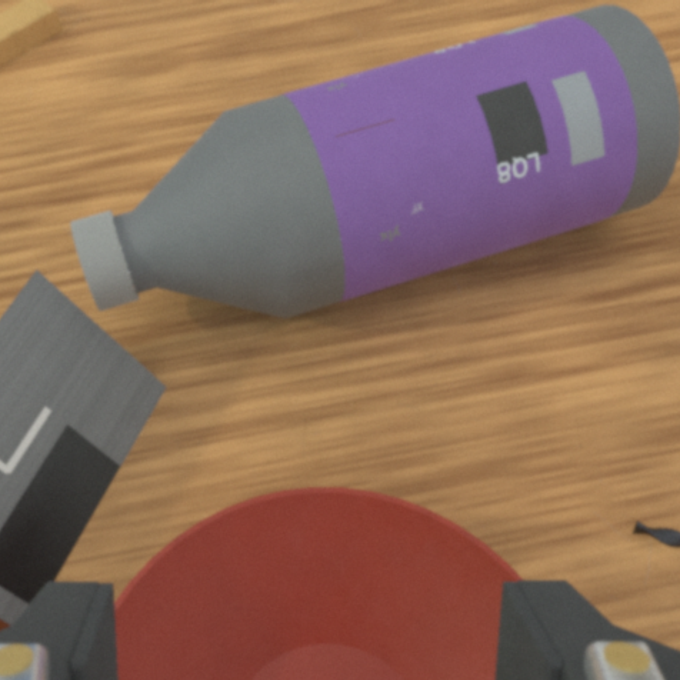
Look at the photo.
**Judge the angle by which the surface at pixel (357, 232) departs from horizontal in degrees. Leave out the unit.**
64

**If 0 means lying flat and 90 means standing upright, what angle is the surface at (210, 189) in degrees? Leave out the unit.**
35

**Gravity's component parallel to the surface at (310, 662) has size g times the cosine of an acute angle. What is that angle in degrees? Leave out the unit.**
90

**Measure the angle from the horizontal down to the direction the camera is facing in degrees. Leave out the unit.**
55

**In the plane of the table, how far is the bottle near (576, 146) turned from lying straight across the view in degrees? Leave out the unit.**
21

